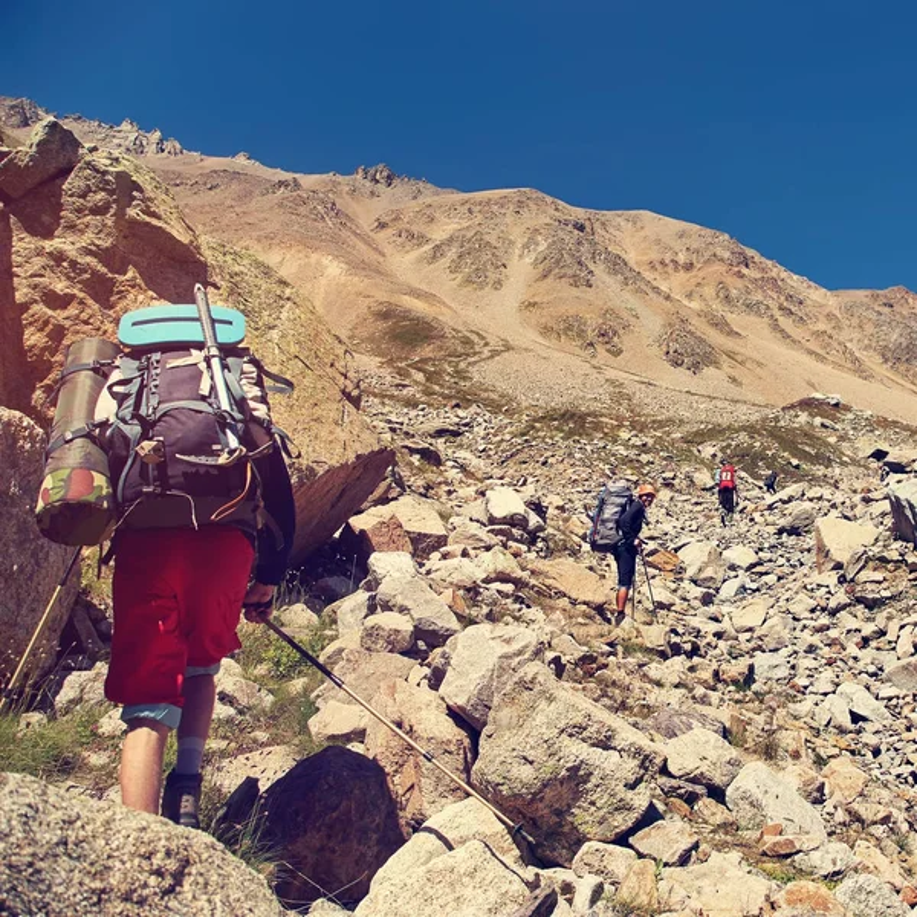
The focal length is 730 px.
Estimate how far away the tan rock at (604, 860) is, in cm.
370.3
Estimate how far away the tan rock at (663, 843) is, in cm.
387.5
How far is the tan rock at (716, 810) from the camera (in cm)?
466.0
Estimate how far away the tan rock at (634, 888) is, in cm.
345.1
